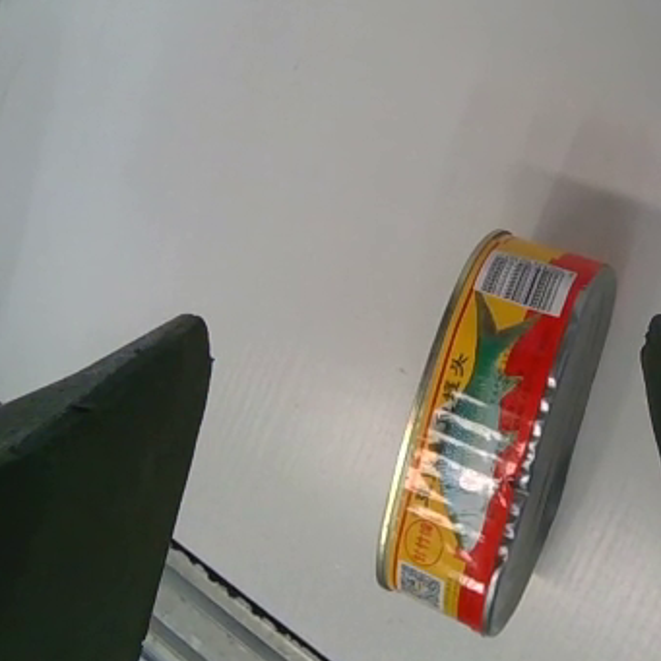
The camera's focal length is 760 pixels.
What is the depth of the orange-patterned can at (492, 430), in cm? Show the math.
Actual span ≈ 13.3 cm
Edge pixels: (438, 609), (549, 248)
Span in pixels = sqrt((549 - 438)^2 + (609 - 248)^2) = 378 px
Distance = focal length * actual span / span in pixels = 760 * 13.3 / 378 = 26.7 cm
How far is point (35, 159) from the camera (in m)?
0.449
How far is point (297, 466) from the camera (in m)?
0.362
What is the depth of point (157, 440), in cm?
12.2
